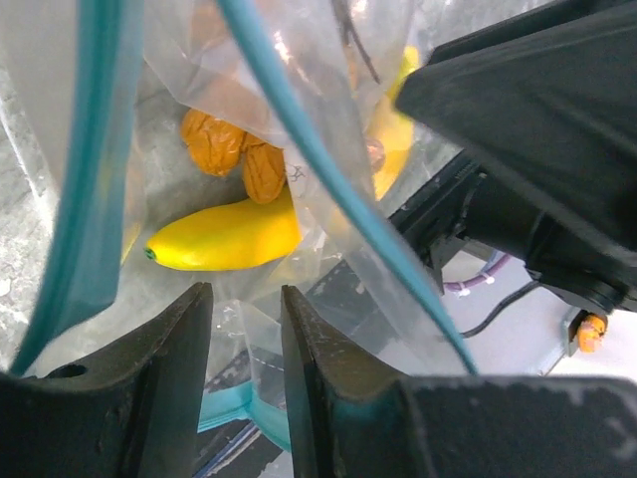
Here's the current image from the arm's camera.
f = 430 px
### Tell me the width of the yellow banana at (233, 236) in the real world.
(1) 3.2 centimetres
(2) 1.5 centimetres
(1) 3.2 centimetres

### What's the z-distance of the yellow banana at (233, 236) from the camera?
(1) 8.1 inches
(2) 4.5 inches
(1) 8.1 inches

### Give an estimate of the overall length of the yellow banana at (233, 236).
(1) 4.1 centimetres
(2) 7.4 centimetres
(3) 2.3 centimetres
(2) 7.4 centimetres

